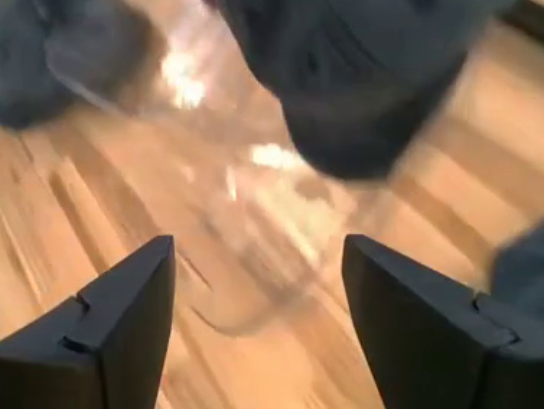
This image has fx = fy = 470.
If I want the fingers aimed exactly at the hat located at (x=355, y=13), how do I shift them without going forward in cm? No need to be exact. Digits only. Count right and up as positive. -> 5, 5
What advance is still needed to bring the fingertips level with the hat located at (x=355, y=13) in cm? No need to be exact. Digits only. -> 11
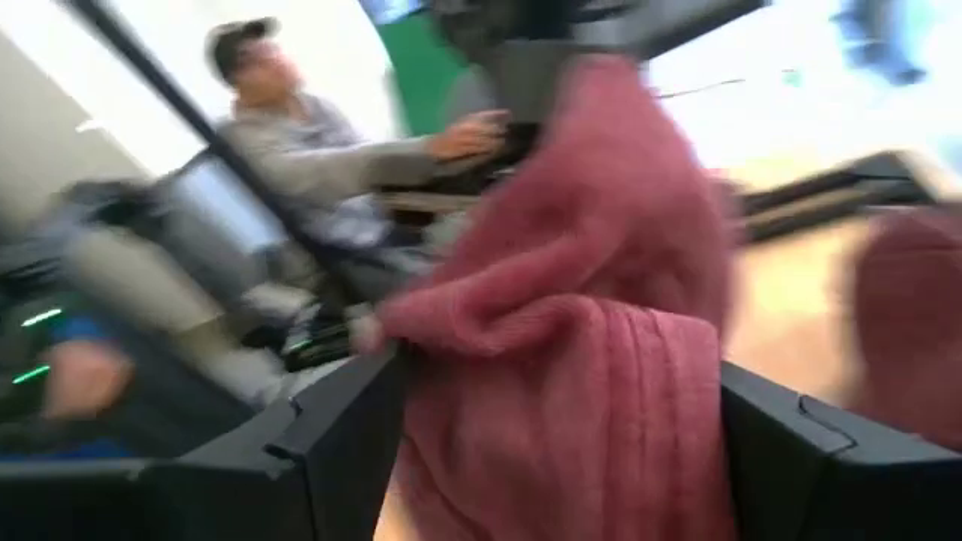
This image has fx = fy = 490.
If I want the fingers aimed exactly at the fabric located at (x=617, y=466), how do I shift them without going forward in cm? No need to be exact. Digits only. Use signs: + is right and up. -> 1, 0
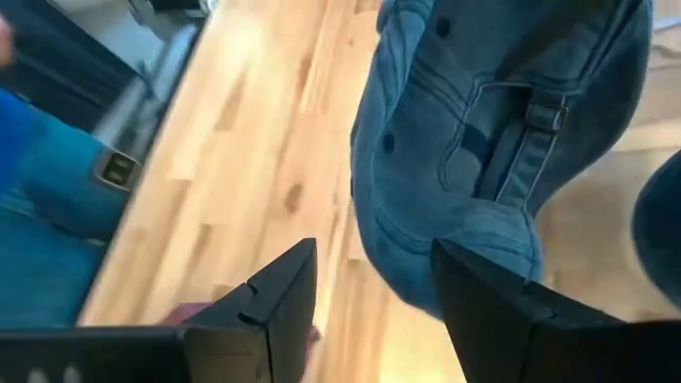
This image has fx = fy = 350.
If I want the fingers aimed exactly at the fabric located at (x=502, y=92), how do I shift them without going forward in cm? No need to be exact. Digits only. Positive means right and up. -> 7, 4
